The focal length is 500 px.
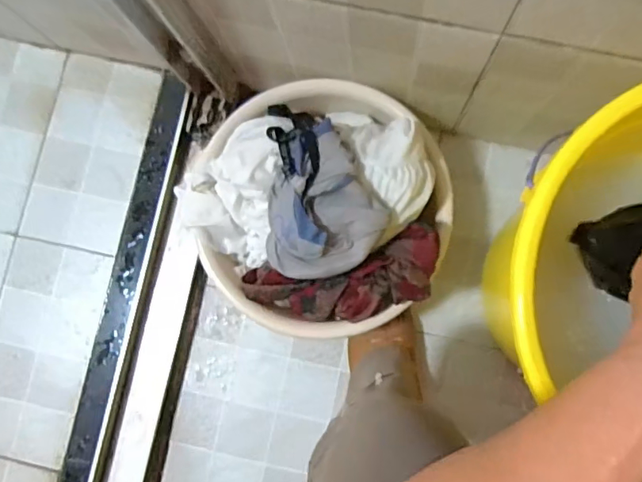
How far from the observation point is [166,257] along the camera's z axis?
0.720 metres

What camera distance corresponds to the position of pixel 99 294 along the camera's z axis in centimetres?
74.3

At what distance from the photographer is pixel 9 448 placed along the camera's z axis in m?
0.734

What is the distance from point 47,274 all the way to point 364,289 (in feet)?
1.561

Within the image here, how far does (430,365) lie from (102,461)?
46.4 cm

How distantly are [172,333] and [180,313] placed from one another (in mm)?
29

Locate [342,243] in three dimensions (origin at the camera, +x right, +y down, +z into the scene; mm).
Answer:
(25, 3, 533)

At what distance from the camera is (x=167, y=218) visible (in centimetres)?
72.0

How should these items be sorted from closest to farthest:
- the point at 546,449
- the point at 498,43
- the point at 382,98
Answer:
the point at 546,449, the point at 498,43, the point at 382,98

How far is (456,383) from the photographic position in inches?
27.39

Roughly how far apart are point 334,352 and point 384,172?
29.3 centimetres

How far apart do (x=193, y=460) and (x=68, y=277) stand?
0.318 m

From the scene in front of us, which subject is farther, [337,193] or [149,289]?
[149,289]

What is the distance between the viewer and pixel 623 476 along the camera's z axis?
0.747 feet

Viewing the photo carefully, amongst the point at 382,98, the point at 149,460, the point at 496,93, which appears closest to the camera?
the point at 496,93

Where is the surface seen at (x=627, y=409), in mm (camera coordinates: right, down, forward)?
(148, 81, 230)

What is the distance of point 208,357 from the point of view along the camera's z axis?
0.743m

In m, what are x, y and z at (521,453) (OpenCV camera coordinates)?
(0.096, 0.101, 0.230)

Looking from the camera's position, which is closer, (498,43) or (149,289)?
(498,43)

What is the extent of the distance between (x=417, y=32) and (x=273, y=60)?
0.686 ft

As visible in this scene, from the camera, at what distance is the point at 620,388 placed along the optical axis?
0.234m

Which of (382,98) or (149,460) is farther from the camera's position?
(149,460)

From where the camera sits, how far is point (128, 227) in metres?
0.744
